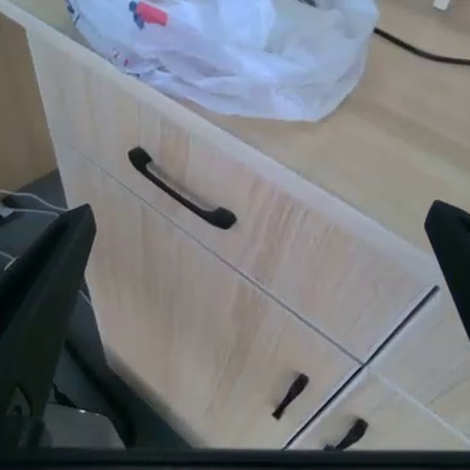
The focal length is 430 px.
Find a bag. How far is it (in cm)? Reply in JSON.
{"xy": [261, 58], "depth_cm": 26.3}
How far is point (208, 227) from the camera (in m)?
0.411
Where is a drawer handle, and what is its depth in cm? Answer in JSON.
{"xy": [221, 217], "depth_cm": 37.3}
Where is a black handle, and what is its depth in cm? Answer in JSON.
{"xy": [357, 431], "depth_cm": 45.0}
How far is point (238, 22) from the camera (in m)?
0.251
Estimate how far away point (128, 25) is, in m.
0.284
